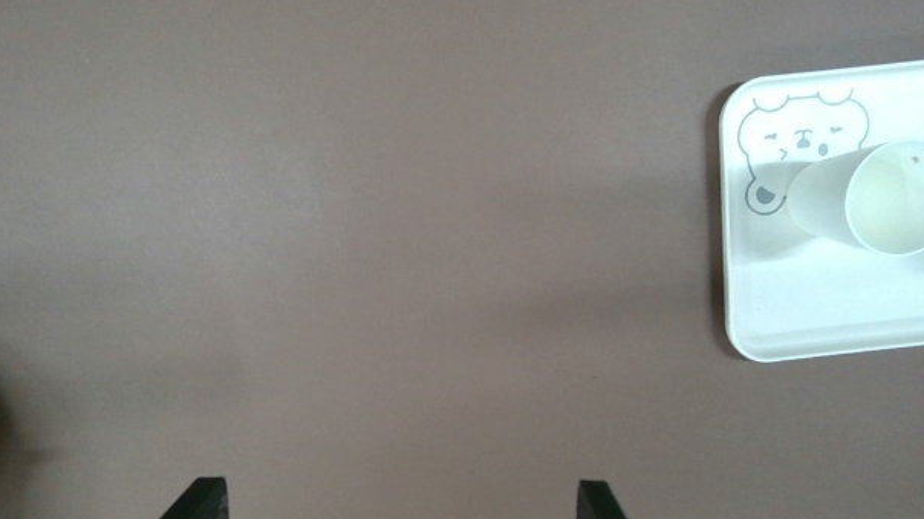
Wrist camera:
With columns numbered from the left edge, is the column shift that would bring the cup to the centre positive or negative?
Negative
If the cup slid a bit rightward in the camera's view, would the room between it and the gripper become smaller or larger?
Larger
